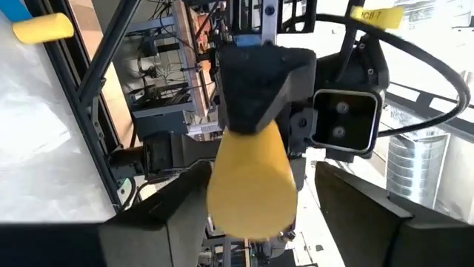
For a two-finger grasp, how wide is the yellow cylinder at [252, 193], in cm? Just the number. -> 2.7
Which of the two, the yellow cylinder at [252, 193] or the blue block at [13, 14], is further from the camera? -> blue block
